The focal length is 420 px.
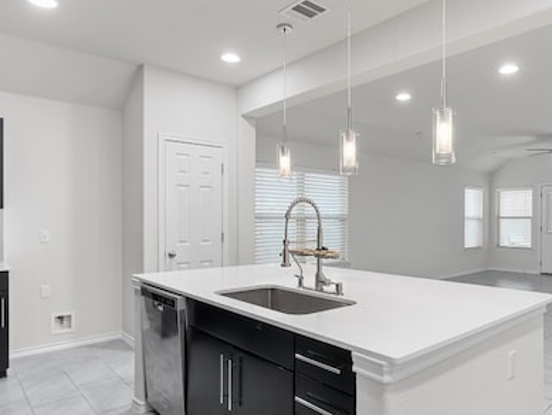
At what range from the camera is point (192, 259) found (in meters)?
4.47

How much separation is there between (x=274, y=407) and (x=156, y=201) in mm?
2908

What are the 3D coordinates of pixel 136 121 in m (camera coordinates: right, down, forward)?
(-1.34, -0.84, 4.41)

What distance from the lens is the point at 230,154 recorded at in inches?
188

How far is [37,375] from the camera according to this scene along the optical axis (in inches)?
149

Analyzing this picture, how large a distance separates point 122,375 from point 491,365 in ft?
10.1

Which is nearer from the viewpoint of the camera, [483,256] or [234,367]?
[234,367]

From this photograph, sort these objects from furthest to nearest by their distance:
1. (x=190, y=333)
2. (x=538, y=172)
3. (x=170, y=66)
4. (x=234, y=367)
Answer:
(x=538, y=172) → (x=170, y=66) → (x=190, y=333) → (x=234, y=367)

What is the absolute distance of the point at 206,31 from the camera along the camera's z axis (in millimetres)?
3461

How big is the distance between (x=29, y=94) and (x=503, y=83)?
4774 millimetres

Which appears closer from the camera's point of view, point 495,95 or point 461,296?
point 461,296

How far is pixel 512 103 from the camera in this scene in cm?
494

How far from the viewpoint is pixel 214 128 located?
4.69 meters

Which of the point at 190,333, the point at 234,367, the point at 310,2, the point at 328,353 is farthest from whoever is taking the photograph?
the point at 310,2

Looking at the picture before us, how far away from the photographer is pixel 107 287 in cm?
476

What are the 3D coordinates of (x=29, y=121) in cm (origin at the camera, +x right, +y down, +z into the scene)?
(-232, -81, 442)

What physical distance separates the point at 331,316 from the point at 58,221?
145 inches

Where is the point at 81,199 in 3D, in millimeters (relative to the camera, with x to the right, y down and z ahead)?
(-1961, -72, 4655)

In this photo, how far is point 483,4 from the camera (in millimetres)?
2431

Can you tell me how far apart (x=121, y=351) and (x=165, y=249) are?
3.56 feet

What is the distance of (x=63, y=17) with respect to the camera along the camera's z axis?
11.0ft

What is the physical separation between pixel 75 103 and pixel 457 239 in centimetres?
752

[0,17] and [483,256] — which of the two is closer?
[0,17]
